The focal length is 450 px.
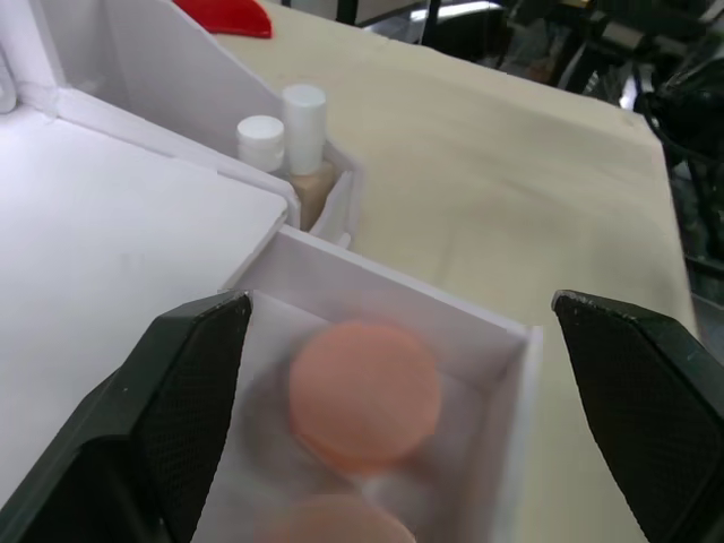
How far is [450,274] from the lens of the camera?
1.113ft

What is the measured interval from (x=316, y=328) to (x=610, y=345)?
0.131 meters

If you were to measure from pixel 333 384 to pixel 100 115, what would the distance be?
0.153 meters

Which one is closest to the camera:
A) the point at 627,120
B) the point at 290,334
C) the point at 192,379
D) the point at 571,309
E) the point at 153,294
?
the point at 192,379

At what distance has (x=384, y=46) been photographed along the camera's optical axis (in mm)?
659

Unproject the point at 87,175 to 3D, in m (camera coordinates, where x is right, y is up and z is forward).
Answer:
(-0.113, 0.038, 0.183)

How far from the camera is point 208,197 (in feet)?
0.601

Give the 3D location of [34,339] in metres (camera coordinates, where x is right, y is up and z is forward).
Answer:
(-0.094, -0.021, 0.127)

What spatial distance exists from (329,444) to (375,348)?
41 millimetres

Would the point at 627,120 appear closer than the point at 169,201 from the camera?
No

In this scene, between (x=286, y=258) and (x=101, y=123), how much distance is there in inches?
4.08

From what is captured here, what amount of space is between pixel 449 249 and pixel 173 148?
9.10 inches

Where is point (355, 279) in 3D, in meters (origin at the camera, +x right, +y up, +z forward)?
(-0.001, -0.005, 0.175)

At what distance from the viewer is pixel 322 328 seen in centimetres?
19.4

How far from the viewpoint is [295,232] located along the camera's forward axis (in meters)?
0.179

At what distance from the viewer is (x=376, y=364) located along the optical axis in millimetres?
166

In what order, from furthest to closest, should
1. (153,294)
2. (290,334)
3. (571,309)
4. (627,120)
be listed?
1. (627,120)
2. (290,334)
3. (153,294)
4. (571,309)

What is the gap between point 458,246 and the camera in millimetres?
364

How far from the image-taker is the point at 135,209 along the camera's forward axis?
0.173 metres

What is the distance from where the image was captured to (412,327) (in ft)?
0.589

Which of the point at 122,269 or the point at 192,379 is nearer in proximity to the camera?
the point at 192,379

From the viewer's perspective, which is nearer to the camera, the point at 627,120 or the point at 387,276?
the point at 387,276

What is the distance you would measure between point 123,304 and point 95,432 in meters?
0.095
